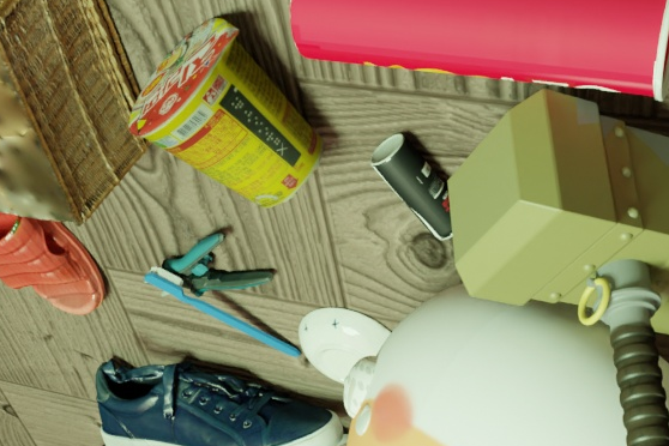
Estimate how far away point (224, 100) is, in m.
0.73
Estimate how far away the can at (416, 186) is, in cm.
79.7
